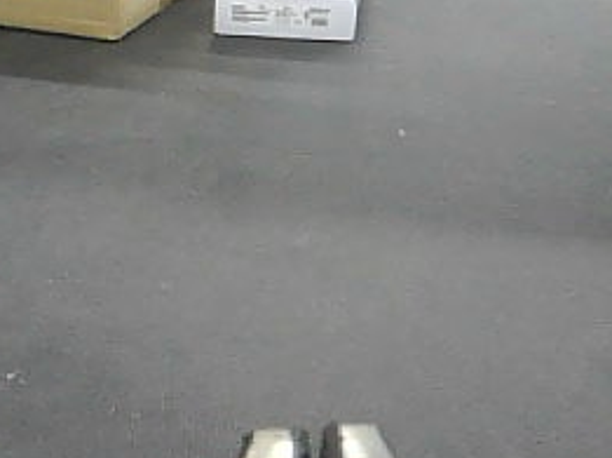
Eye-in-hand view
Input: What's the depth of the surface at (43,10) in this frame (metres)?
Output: That's 1.104 m.
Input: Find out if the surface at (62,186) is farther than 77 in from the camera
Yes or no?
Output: no
